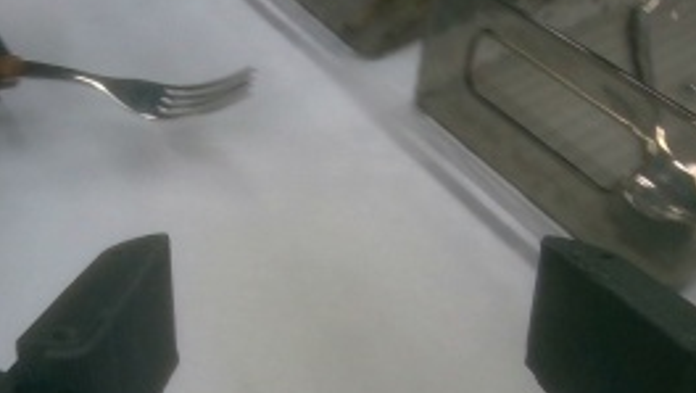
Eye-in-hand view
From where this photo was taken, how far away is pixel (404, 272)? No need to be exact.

9 in

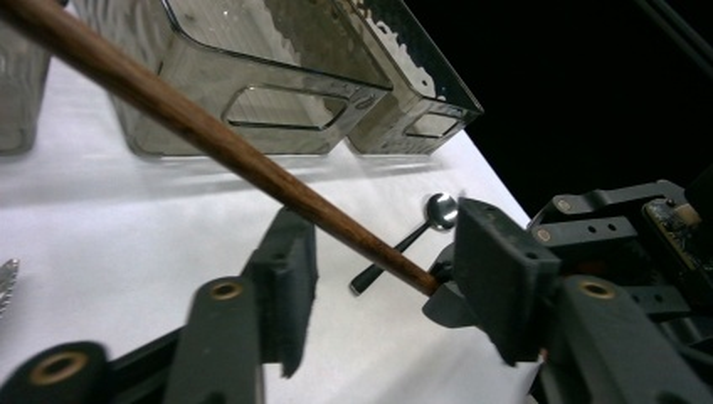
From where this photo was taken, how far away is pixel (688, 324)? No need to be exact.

5 in

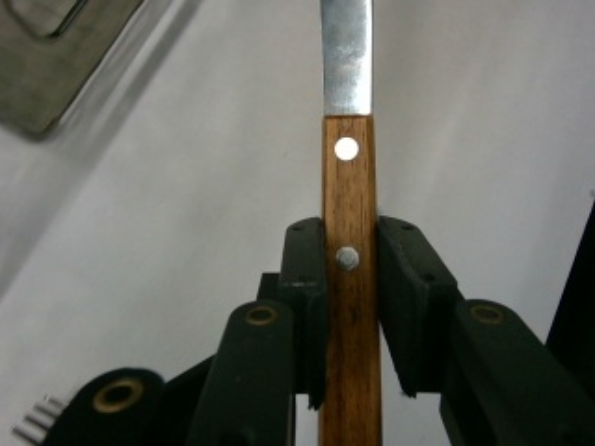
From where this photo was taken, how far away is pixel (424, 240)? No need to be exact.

3 in

